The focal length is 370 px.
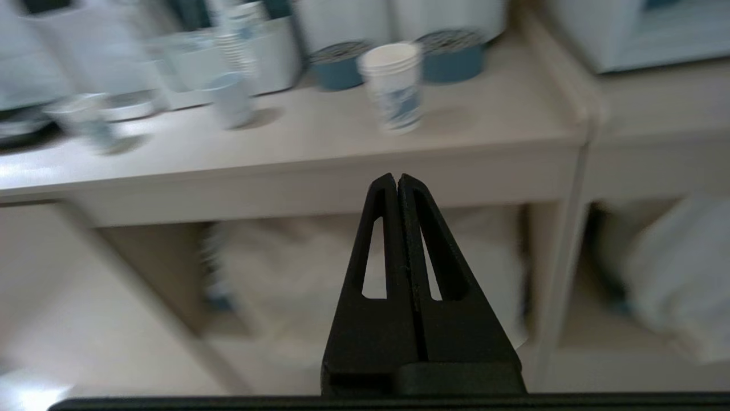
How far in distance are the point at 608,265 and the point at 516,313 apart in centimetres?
22.3

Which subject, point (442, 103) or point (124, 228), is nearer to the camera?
point (442, 103)

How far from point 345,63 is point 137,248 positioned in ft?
1.883

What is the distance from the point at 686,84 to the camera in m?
0.455

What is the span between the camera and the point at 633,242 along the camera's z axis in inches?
25.96

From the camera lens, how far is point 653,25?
465 mm

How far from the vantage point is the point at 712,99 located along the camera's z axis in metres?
0.424

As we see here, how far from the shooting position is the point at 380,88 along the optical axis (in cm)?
45.7

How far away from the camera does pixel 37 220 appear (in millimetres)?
669

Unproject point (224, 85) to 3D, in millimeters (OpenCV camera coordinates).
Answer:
(-237, -200, 623)

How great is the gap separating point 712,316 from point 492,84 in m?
0.583

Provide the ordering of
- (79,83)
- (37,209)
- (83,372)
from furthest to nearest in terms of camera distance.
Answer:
(83,372)
(79,83)
(37,209)

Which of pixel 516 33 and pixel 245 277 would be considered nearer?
pixel 516 33

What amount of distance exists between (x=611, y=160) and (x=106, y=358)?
1303 millimetres

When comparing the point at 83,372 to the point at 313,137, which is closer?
the point at 313,137

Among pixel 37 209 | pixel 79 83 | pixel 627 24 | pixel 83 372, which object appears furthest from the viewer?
pixel 83 372

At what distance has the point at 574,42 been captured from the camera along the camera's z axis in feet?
1.866

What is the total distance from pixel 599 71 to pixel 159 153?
683 millimetres

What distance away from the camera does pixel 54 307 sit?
889 mm

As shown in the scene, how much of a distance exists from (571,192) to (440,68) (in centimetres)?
26.9

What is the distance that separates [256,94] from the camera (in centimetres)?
72.9

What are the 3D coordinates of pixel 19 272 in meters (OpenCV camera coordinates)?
(-0.750, 0.145, 0.802)

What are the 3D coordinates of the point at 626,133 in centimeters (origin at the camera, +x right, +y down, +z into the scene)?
(28.7, -7.9, 41.0)
